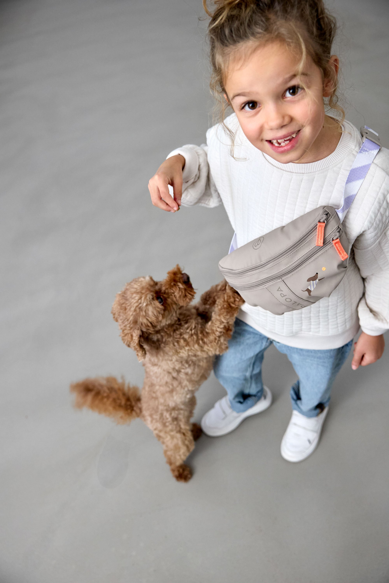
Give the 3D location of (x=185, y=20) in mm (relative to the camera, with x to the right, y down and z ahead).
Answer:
(-63, -1932, 2996)

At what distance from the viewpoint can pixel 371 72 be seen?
2395mm

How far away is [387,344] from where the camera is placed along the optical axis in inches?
62.4

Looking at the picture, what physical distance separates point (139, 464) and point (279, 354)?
0.66 meters

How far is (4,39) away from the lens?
325 centimetres

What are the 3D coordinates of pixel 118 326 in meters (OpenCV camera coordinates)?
(-0.27, 0.12, 1.48)

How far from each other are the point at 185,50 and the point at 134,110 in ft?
2.09

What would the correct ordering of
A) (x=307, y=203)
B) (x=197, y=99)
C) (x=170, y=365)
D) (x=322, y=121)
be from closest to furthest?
(x=322, y=121) < (x=307, y=203) < (x=170, y=365) < (x=197, y=99)

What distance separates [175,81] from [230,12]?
88.7 inches

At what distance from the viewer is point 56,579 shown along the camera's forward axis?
131 centimetres

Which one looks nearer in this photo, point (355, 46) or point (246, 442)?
point (246, 442)

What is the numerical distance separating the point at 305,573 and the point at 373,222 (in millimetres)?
1060

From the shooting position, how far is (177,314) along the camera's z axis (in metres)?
1.16

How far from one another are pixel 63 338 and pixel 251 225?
46.0 inches

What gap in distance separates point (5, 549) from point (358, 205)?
1502 millimetres

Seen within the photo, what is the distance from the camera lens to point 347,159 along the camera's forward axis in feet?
2.38

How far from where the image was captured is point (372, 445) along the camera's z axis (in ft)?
4.58

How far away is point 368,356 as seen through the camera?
1044 millimetres

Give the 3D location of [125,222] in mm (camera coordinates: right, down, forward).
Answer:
(-340, -339, 2078)

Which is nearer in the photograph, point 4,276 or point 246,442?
point 246,442

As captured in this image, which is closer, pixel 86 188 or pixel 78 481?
pixel 78 481

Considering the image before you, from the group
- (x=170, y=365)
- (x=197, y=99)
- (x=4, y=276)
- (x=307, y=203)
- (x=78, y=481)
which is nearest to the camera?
(x=307, y=203)

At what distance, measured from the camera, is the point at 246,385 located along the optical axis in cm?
138
